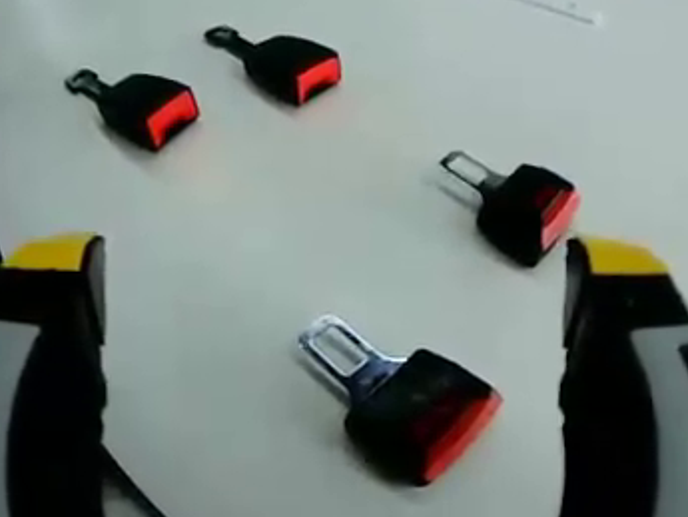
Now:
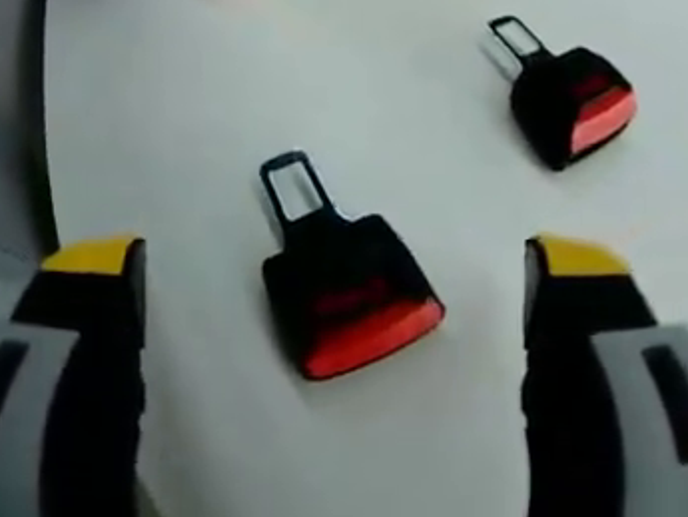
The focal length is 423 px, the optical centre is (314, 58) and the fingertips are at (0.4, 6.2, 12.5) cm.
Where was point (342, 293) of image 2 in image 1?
[428, 416]
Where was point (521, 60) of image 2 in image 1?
[478, 189]
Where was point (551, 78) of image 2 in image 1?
[513, 198]
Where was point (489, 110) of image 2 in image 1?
[461, 236]
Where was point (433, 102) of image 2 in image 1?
[414, 242]
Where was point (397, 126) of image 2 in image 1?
[393, 270]
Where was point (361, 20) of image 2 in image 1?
[322, 179]
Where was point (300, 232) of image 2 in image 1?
[360, 383]
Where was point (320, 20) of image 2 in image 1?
[284, 186]
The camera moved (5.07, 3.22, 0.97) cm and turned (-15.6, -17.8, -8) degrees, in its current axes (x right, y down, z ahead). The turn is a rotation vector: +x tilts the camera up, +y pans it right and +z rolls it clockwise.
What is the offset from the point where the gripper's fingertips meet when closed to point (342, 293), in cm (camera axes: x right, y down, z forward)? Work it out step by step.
In image 1: (428, 416)
Lens distortion: too large to triangulate
Depth ≈ 11.0 cm
Right of the camera ≈ 0.8 cm
Down from the camera ≈ 6.9 cm
From the fingertips = (right, down, depth) − fingertips = (0.8, 6.9, 11.0) − (0.4, 6.2, 12.5) = (0.4, 0.7, -1.5) cm
Is that point where the fingertips would close? yes
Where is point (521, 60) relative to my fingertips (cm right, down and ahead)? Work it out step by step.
In image 1: (478, 189)
Lens distortion: large, but it mostly cancels out here
With the camera's turn undone = (478, 189) rotated by (15.6, 17.8, 8) degrees = (624, 115)
Shift in x = 624 − 521 = 103 px
Pixels from centre = 624 − 314 = 310 px
Depth = (focal length × move right − pixels from centre × move ahead) ÷ shift = (423 × 5.07 − 310 × 0.97) ÷ 103 = (2144.61 − 300.7) ÷ 103 = 1843.91 ÷ 103 = 17.9 cm
Right of the camera ≈ 9.5 cm
Down from the camera ≈ 0.1 cm
From the fingertips = (right, down, depth) − fingertips = (9.5, 0.1, 17.9) − (0.4, 6.2, 12.5) = (9.1, -6.1, 5.4) cm
Is that point where the fingertips would close? no
